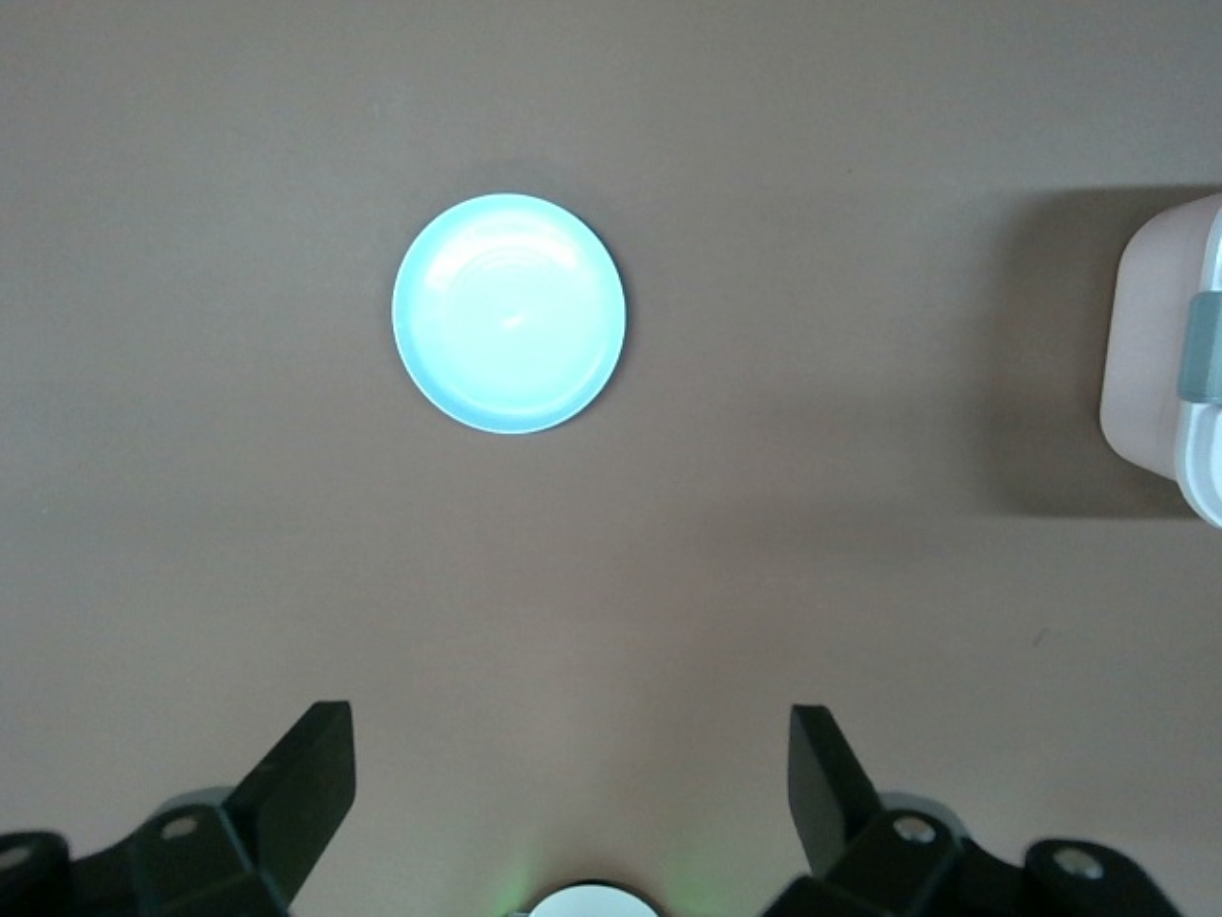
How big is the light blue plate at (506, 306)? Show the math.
Real size ≈ 18.6 cm
Opposite edges: (456, 418), (561, 208)
Size in pixels = √((561 − 456)² + (418 − 208)²) = 235 px
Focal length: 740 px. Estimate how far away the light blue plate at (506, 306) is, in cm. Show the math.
Distance = focal length × real size / size in pixels = 740 × 18.6 / 235 = 58.6 cm
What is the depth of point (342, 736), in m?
0.145
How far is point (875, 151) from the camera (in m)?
0.558
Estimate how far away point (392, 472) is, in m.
0.632
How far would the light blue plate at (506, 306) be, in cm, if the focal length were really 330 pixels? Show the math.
Distance = focal length × real size / size in pixels = 330 × 18.6 / 235 = 26.1 cm
